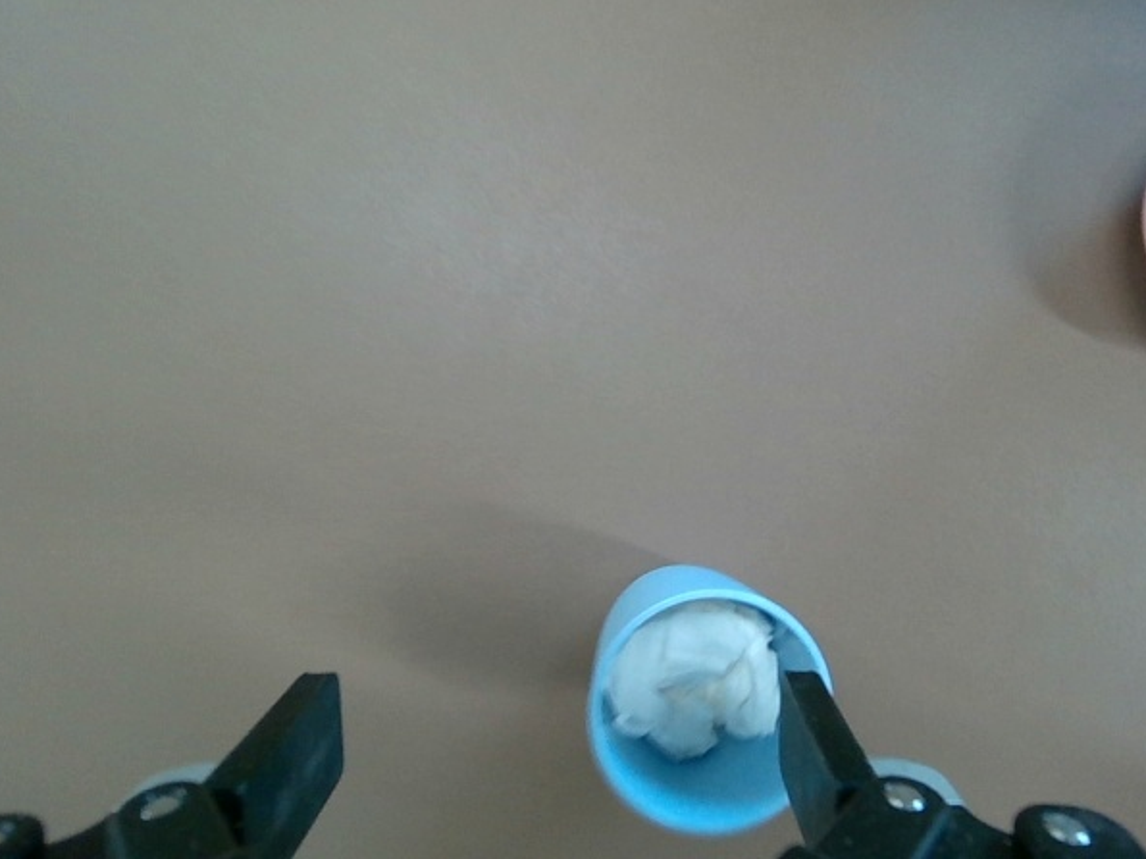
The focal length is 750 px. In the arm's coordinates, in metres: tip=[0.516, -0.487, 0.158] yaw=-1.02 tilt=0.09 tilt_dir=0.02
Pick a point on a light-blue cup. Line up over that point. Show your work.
Light-blue cup: at (721, 792)
Where the gripper would land: (569, 538)
Offset right in the image ≈ 0.053 m
Offset up in the image ≈ -0.078 m
Image right, in the arm's axes = (cos(yaw), sin(yaw)) = (cos(-1.02), sin(-1.02)) = (0.523, -0.852)
Image up, in the arm's axes = (-sin(yaw), cos(yaw)) = (0.852, 0.523)
Move = offset right × image right + offset up × image up = 0.053 × (0.523, -0.852) + (-0.078) × (0.852, 0.523) = (-0.039, -0.086) m
New position = tip + move = (0.516, -0.487) + (-0.039, -0.086) = (0.477, -0.573) m
Distance to move = √((-0.039)² + (-0.086)²) = 0.094 m
Already lined up (within 0.02 m)? 0.094 ≥ 0.02, so no
